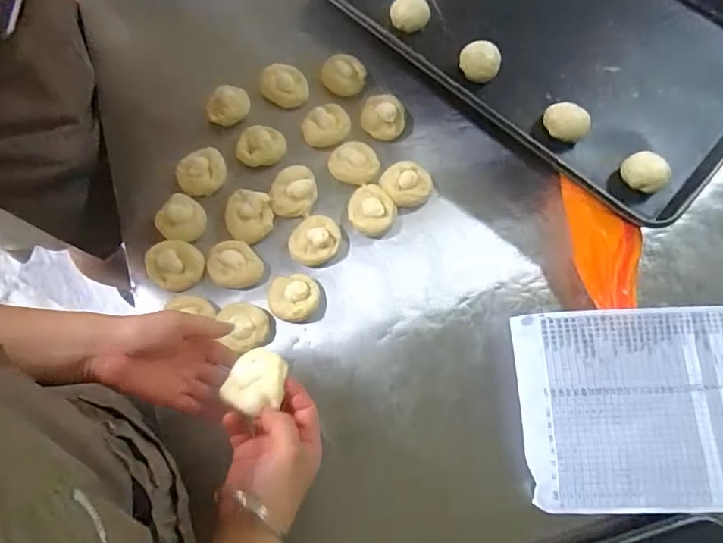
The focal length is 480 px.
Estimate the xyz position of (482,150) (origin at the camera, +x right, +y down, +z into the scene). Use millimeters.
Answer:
(163, -163, 663)

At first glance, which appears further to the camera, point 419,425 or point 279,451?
point 419,425

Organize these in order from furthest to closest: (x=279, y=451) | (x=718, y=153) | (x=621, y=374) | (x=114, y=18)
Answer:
(x=114, y=18)
(x=718, y=153)
(x=621, y=374)
(x=279, y=451)

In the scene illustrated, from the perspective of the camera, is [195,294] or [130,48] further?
[130,48]

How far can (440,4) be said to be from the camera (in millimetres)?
678

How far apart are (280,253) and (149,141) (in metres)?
0.257

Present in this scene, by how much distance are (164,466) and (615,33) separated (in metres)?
0.761

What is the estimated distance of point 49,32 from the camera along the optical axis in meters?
0.519

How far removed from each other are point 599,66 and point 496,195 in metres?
0.207

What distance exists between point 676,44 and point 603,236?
330mm

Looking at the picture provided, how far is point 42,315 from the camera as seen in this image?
0.363 metres

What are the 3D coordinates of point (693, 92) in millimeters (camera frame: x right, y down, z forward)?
(438, -236, 664)

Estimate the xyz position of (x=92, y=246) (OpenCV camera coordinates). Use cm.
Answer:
(-38.1, -3.5, 66.1)

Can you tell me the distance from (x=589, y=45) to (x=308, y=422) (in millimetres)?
608

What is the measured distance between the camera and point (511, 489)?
1.724ft

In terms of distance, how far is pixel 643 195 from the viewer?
58.3 centimetres

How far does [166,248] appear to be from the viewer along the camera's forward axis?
548 mm

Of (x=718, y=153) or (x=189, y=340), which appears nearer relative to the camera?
(x=189, y=340)

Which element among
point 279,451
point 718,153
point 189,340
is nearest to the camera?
point 279,451

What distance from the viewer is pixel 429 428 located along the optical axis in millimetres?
539

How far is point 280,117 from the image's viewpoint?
0.643m

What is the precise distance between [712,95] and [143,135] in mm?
765

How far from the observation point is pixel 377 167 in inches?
24.27
